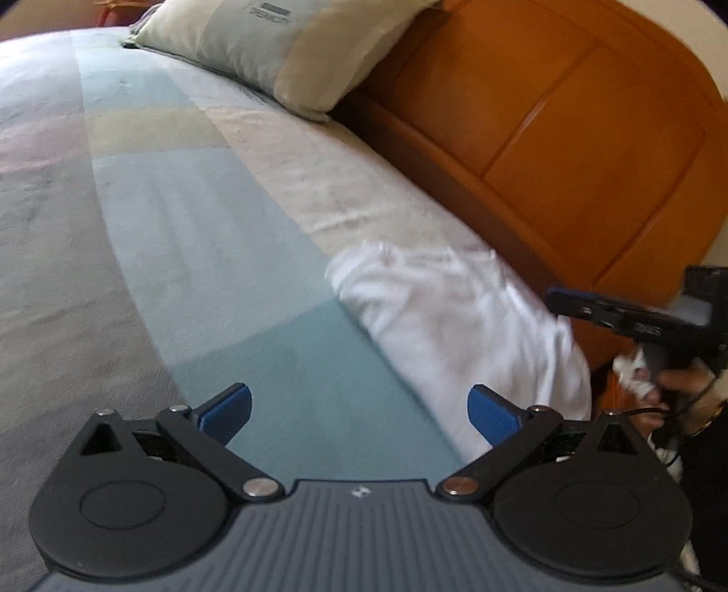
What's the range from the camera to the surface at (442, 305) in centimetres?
about 29.0 cm
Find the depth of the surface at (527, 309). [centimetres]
about 35.2 cm
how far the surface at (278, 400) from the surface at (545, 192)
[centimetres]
about 49.6 cm
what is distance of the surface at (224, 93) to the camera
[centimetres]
about 46.4 cm
